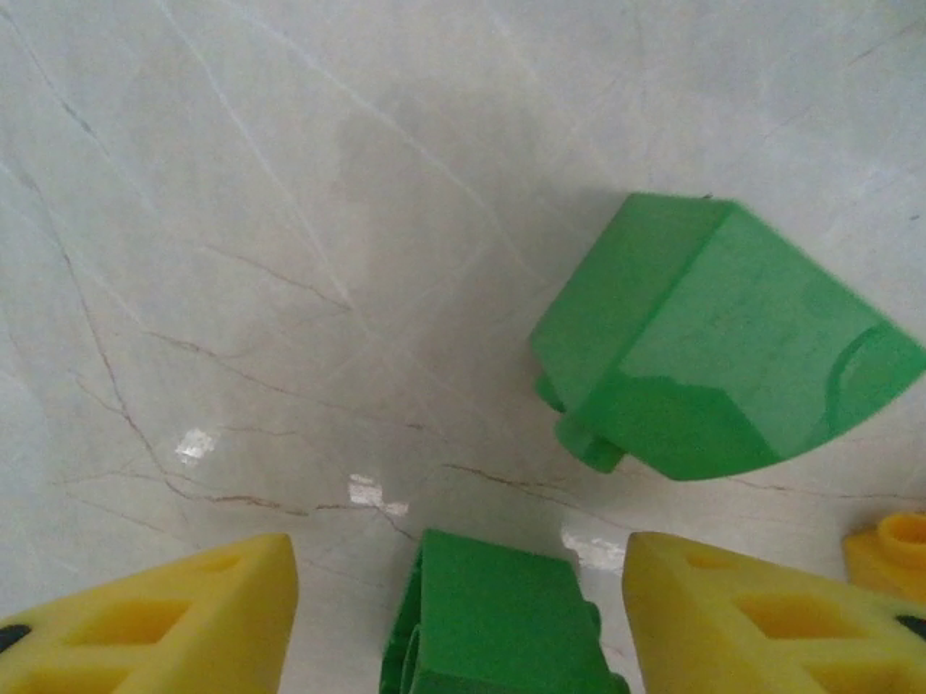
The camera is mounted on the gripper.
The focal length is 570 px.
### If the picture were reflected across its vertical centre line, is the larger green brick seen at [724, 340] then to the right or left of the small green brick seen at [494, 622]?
left

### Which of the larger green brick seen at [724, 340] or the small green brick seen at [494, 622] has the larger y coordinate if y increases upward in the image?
the larger green brick

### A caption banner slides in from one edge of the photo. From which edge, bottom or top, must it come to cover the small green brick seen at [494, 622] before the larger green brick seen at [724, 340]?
bottom

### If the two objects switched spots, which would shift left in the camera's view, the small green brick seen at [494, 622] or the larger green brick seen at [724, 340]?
the larger green brick

